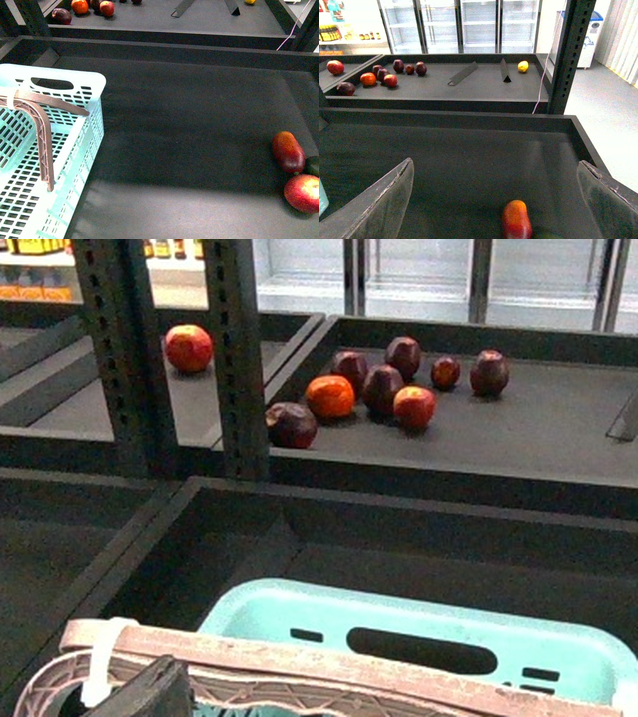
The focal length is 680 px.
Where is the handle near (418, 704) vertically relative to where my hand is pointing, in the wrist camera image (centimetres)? down 11.1 cm
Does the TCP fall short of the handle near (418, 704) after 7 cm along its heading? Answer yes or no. yes
